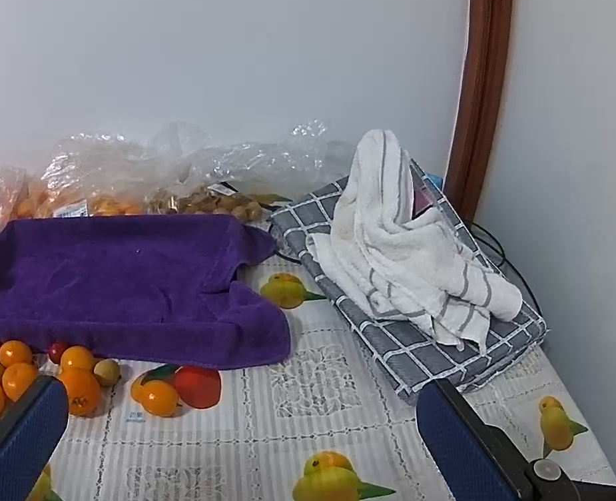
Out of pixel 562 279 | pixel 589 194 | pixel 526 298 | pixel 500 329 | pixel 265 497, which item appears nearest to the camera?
pixel 265 497

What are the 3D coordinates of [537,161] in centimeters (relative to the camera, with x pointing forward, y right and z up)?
(53.9, 34.9, 13.2)

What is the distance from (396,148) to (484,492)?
425mm

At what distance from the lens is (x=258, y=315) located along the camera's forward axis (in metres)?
0.38

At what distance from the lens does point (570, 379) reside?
46.4 cm

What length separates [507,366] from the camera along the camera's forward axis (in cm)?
39.8

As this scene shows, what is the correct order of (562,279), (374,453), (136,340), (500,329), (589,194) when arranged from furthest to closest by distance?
1. (562,279)
2. (589,194)
3. (500,329)
4. (136,340)
5. (374,453)

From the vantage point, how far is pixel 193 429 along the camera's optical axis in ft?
1.01

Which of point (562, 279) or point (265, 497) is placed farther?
point (562, 279)

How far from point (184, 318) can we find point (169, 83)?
36.2 centimetres

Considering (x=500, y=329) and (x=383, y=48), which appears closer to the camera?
(x=500, y=329)

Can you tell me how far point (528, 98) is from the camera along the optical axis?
53.5cm

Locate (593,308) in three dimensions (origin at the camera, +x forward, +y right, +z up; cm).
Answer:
(43.8, 37.7, -7.0)

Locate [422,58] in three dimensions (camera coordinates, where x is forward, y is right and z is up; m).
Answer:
(0.608, 0.198, 0.312)

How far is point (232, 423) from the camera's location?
319 millimetres

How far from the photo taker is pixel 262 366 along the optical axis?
0.37 meters

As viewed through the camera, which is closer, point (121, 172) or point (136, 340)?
point (136, 340)

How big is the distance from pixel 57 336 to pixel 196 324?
140 millimetres

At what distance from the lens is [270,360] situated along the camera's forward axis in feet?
1.23

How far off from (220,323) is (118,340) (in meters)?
0.10

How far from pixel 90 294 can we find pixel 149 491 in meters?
0.25

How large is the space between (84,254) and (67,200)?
103 millimetres

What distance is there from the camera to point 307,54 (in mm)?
573
